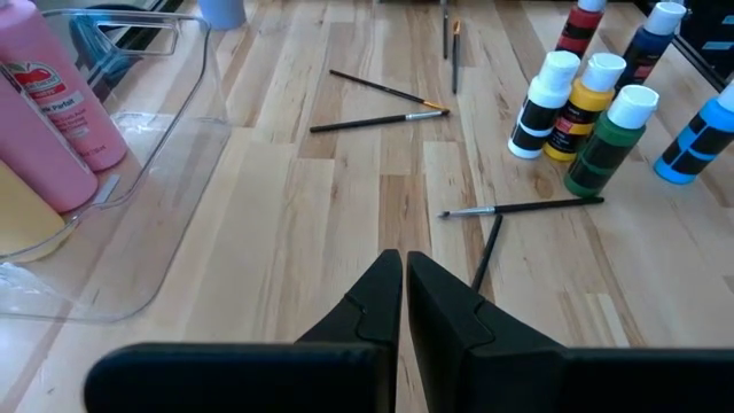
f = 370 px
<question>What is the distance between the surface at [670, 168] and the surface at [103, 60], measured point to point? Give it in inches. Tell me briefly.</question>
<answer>The distance from the surface at [670, 168] to the surface at [103, 60] is 23.3 in.</answer>
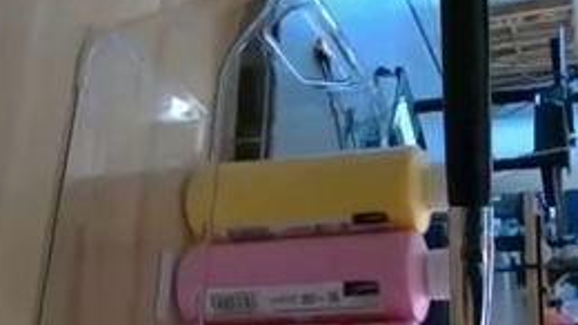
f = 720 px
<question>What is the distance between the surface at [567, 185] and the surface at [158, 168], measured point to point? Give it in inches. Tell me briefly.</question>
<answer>The distance from the surface at [567, 185] to the surface at [158, 168] is 140.6 in.</answer>
